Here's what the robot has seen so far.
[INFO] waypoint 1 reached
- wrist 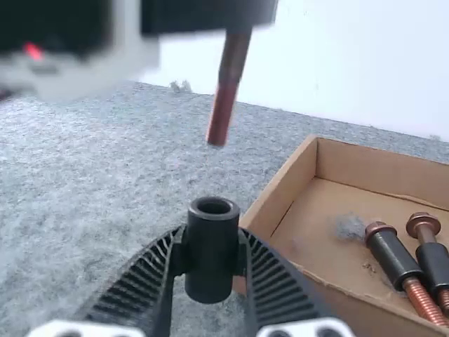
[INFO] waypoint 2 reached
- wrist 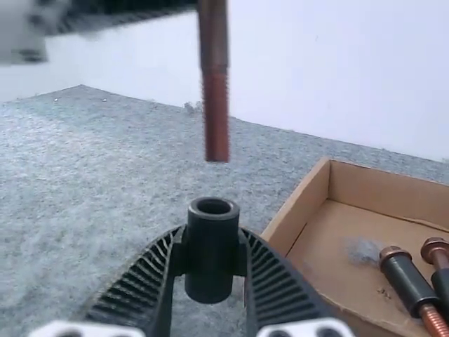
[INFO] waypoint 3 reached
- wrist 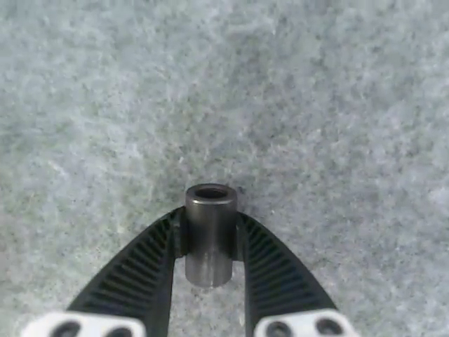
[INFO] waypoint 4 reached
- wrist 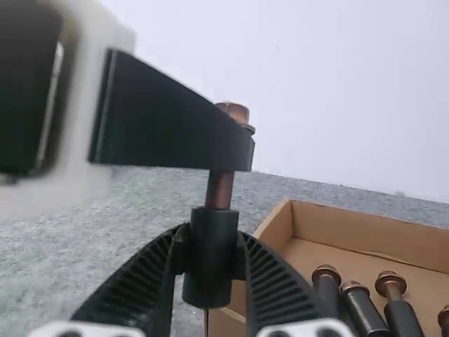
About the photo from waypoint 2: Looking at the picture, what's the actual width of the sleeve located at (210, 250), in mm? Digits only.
19
